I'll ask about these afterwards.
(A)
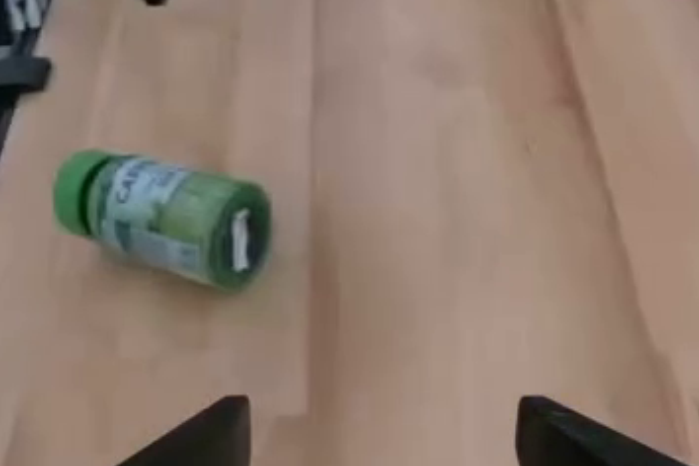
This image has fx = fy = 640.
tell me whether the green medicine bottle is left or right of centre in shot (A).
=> Left
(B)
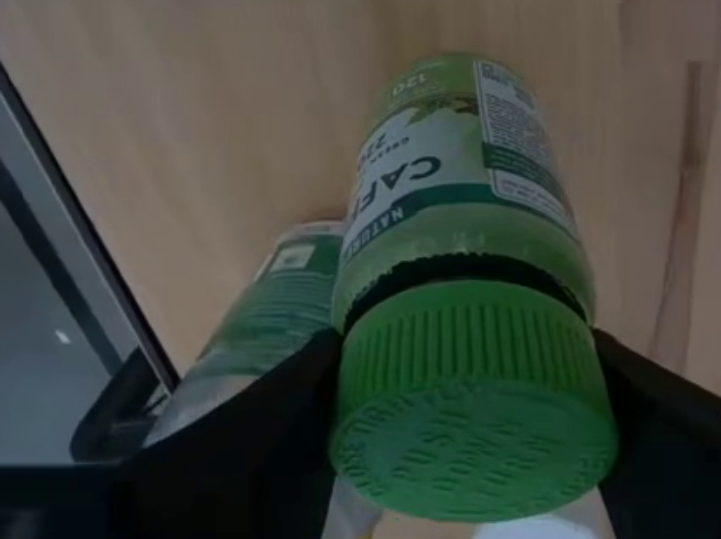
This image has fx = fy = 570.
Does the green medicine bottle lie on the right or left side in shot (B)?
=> Right
